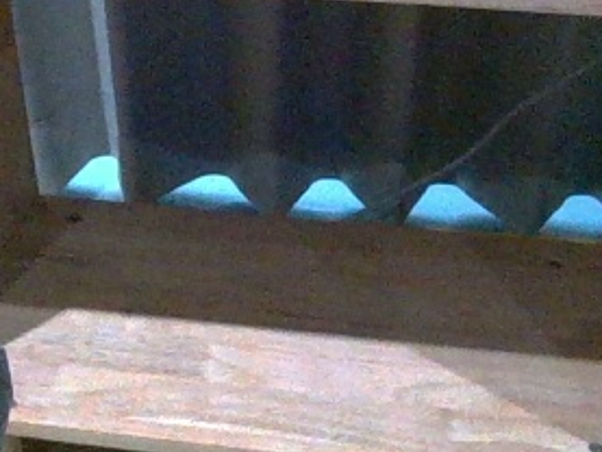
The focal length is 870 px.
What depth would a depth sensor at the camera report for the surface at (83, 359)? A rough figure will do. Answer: About 66cm
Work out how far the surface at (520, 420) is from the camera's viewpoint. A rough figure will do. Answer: About 63cm
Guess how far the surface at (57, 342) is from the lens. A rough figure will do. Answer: About 68cm
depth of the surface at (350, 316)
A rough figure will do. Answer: About 72cm
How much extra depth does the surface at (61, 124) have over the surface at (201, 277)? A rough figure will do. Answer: About 15cm
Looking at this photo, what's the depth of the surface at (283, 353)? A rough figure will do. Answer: About 68cm
